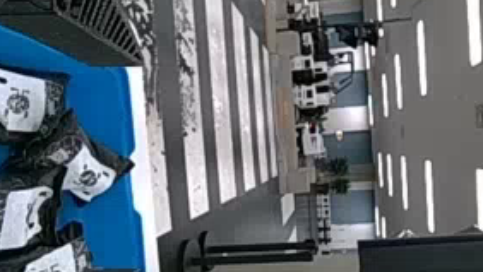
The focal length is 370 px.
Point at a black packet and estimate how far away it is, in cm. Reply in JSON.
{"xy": [14, 96], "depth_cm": 35.5}
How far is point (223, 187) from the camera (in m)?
3.58
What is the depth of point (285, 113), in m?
7.70
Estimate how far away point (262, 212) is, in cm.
529.4
